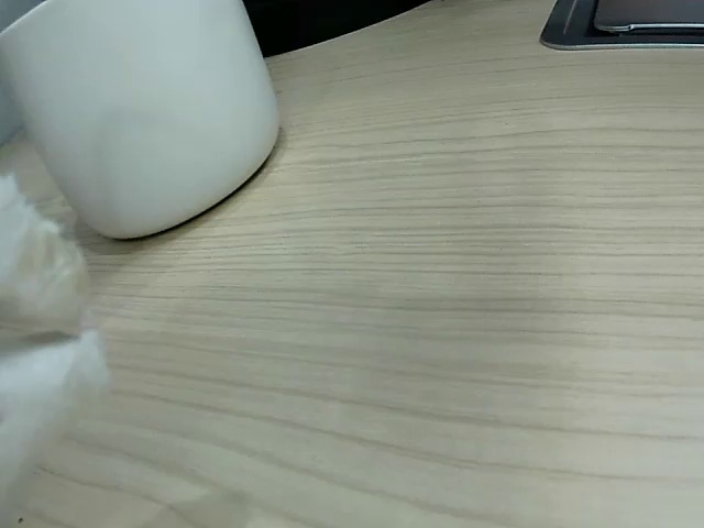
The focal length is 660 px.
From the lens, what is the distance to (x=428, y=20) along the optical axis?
0.953 feet

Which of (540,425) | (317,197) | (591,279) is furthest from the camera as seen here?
(317,197)

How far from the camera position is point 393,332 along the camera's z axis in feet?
0.414

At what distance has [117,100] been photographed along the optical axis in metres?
0.159

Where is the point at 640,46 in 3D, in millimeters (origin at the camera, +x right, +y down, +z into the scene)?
(91, -82, 199)

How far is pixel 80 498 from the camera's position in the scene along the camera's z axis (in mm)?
114

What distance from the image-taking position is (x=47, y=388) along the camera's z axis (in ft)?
0.485

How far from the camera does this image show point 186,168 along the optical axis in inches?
7.08

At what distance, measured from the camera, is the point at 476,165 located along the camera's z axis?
166mm

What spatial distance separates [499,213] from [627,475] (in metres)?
0.075

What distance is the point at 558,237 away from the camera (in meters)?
0.133

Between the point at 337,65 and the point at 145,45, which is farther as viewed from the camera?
the point at 337,65

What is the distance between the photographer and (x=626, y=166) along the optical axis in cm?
14.5

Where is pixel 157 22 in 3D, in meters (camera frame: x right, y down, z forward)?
(-0.060, -0.069, 0.153)

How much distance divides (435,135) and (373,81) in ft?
0.216

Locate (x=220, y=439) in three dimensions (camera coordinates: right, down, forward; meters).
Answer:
(-0.031, 0.030, 0.117)

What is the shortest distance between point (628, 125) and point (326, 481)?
4.72 inches

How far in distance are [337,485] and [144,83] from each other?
12.0 cm

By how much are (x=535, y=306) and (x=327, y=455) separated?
4.7cm

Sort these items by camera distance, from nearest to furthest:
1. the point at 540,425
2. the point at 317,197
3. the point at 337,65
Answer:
the point at 540,425
the point at 317,197
the point at 337,65

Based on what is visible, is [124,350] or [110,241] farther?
[110,241]

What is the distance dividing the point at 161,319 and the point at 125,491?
5.4cm

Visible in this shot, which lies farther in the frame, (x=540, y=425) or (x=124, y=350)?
(x=124, y=350)
